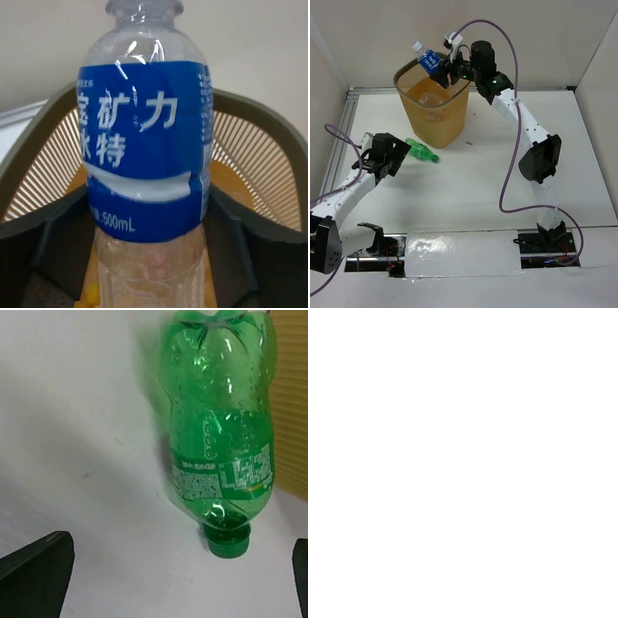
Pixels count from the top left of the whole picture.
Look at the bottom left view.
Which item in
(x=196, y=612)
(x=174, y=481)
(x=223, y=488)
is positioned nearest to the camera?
(x=223, y=488)

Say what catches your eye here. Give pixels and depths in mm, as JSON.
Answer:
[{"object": "green bottle", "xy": [218, 443], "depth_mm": 209}]

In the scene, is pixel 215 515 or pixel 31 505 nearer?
pixel 31 505

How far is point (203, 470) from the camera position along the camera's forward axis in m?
0.218

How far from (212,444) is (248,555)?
0.478ft

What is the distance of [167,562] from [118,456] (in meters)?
0.086

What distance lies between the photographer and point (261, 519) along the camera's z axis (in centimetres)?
31.8

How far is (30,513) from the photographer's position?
220 millimetres

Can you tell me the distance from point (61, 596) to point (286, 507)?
0.237m

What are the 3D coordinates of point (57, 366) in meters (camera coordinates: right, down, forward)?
(-0.047, -0.047, 0.210)

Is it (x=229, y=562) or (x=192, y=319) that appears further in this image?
(x=229, y=562)

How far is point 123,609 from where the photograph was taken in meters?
0.266

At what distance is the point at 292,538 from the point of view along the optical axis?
0.346 metres

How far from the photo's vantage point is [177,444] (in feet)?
0.728

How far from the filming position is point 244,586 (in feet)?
1.074

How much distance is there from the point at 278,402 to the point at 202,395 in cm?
8.4

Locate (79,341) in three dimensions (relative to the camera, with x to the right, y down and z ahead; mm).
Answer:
(-36, -60, 213)

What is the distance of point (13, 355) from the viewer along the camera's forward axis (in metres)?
0.199
